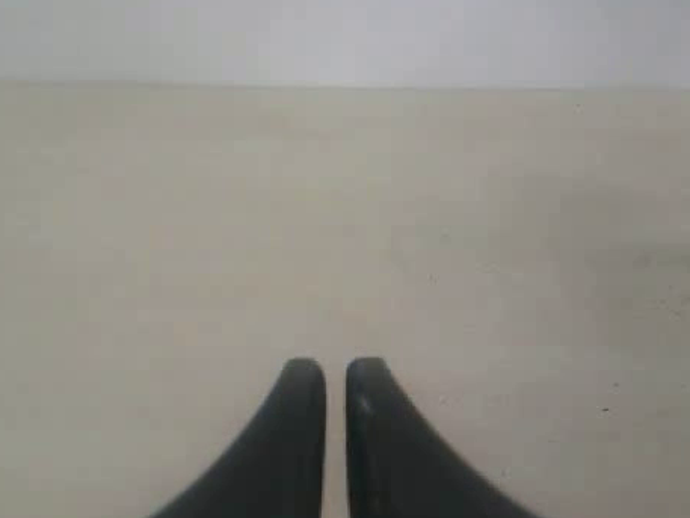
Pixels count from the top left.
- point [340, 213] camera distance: 49.6 centimetres.
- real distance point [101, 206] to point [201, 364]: 18.2 centimetres.
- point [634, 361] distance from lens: 37.6 centimetres.
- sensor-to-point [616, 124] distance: 60.6 centimetres.
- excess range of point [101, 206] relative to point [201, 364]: 12.9 centimetres.
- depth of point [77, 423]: 34.4 centimetres.
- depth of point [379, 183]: 53.1 centimetres.
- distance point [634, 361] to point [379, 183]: 22.2 centimetres.
